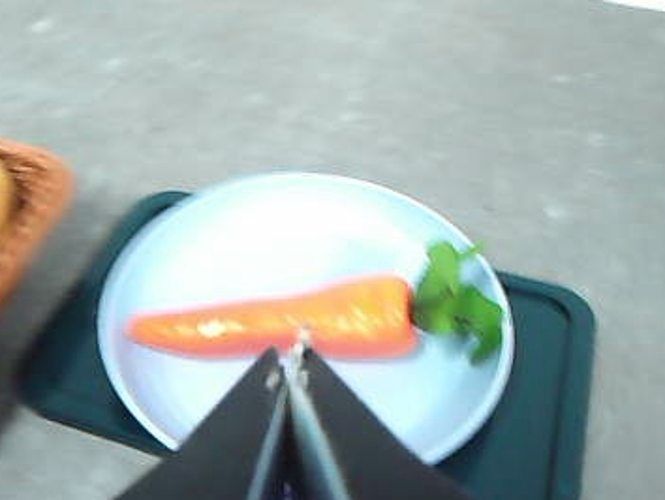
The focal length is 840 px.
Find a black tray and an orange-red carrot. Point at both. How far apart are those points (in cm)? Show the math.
Black tray: pixel (521, 467), depth ≈ 38.4 cm
Orange-red carrot: pixel (357, 316), depth ≈ 40.0 cm
Offset in the image plane ≈ 9.8 cm
Depth offset = 40.0 - 38.4 = 1.6 cm
Total distance = sqrt(offset in the image plane^2 + depth offset^2) = sqrt(9.8^2 + 1.6^2) = 9.9 cm
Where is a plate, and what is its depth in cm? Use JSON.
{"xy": [265, 235], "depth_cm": 47.1}
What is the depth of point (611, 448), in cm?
39.6
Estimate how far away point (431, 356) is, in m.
0.423
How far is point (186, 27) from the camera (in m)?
0.664
